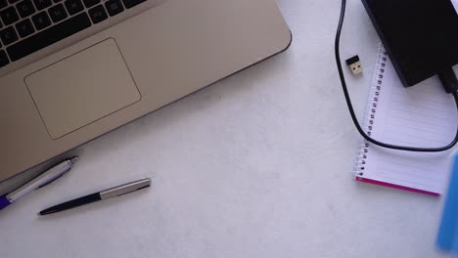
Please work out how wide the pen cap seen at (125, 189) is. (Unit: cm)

Probably around 0.9 cm.

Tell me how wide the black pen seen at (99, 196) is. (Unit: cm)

Around 0.9 cm across.

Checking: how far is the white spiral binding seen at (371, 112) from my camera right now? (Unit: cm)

76.3 cm, roughly.

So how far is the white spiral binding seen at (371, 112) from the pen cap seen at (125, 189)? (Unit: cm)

Roughly 29.0 cm.

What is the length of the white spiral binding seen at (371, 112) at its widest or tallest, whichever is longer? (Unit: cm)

14.8 cm, roughly.

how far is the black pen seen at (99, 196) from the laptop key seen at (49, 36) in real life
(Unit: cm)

Approximately 18.5 cm.

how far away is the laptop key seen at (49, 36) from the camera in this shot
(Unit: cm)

I'd estimate 72.6 cm.

